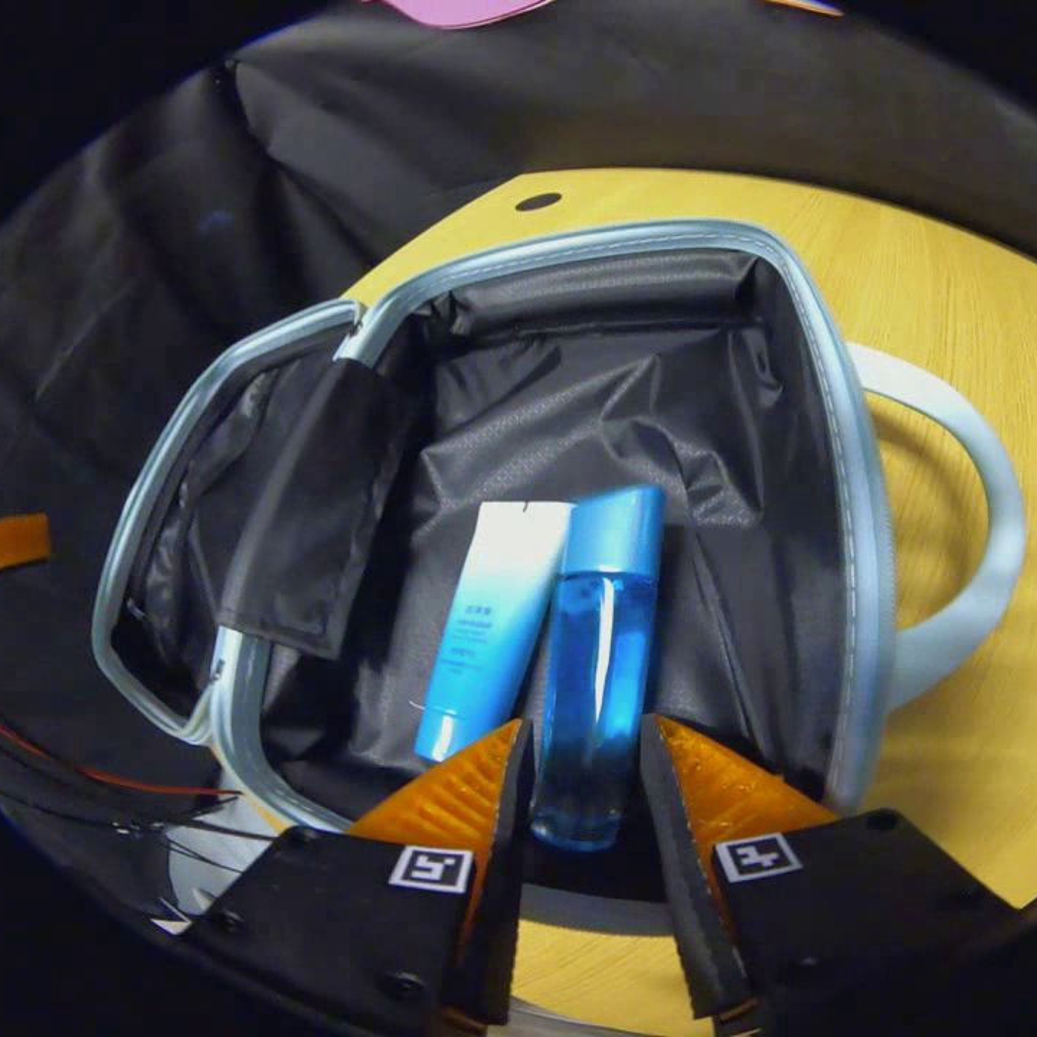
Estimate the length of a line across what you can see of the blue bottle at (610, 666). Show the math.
True size ≈ 3.0 cm
Edges: (549, 660), (646, 670)
Size in the image = √((646 − 549)² + (670 − 660)²) = 98 px
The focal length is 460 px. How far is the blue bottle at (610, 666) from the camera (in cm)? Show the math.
Depth = focal length × true size ÷ size in the image = 460 × 3.0 ÷ 98 = 14.1 cm
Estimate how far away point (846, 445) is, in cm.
11.7
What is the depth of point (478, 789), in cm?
9.5
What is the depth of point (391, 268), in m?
0.426
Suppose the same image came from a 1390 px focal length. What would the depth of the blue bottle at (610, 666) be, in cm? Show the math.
Depth = focal length × true size ÷ size in the image = 1390 × 3.0 ÷ 98 = 42.6 cm
